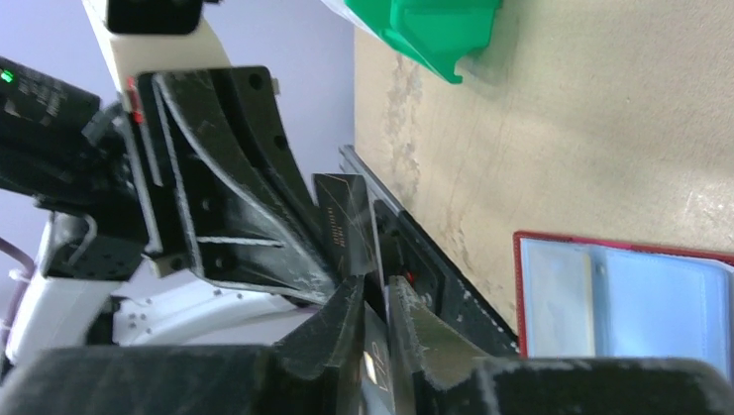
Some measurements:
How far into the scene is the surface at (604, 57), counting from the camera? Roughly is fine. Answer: About 8 inches.
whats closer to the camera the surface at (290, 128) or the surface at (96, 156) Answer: The surface at (96, 156).
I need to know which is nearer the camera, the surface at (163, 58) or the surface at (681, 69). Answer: The surface at (681, 69).
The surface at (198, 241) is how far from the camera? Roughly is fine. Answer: About 8 inches.
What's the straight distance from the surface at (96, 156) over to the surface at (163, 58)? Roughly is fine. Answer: About 3 inches.
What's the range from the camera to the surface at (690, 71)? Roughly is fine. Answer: About 7 inches.
